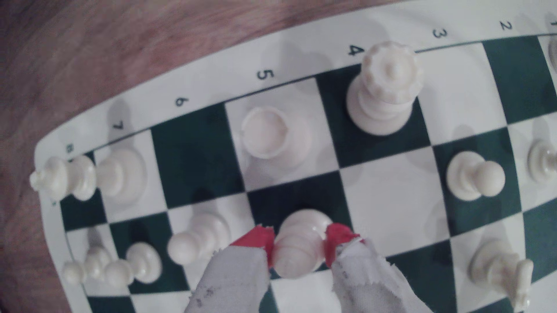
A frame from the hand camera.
1. how far away is point (145,41) from the camera in this shot
I need it in inches. No need to be exact.
about 6 inches
2. What is the depth value of the green square at (422,259), in inches? No need to be exact.
about 5 inches
3. Which is nearer in depth, point (285,276) or point (171,201)?
point (285,276)
